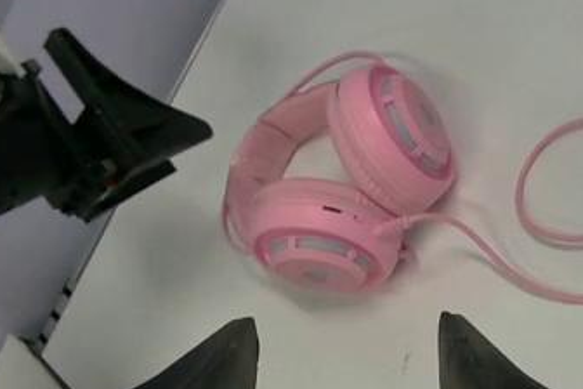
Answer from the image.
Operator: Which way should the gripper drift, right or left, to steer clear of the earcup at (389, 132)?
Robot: left
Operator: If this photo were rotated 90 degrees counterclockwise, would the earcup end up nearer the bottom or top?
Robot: top
